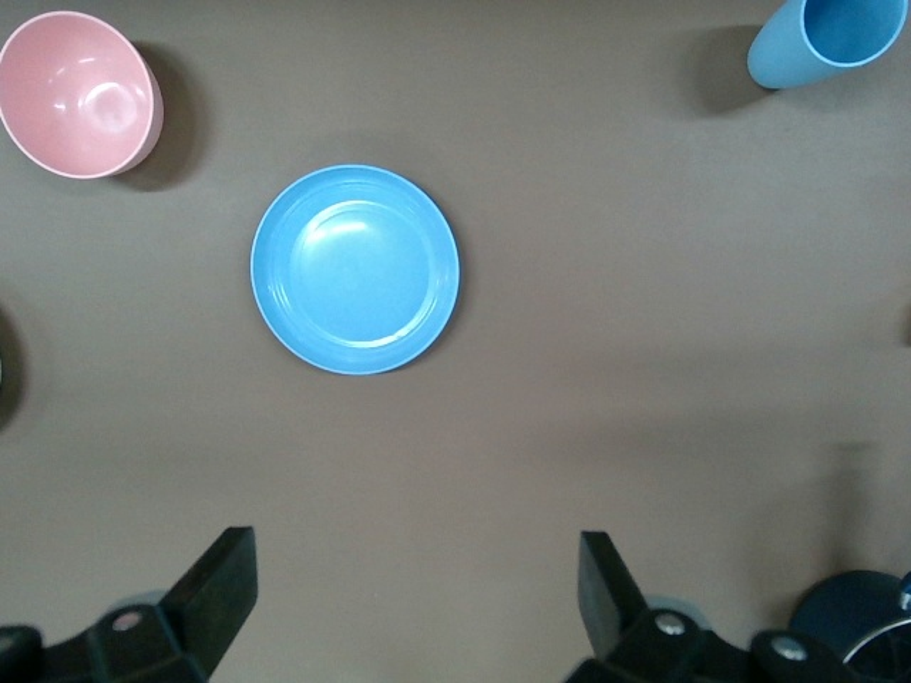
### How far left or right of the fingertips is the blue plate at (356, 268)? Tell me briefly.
Close to 9 cm left.

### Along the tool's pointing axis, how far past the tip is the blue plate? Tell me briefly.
Roughly 39 cm.

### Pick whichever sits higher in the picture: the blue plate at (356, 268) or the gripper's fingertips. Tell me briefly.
In the picture, the blue plate at (356, 268) appears higher than the gripper's fingertips.

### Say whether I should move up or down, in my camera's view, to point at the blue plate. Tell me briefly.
Needs to go up.

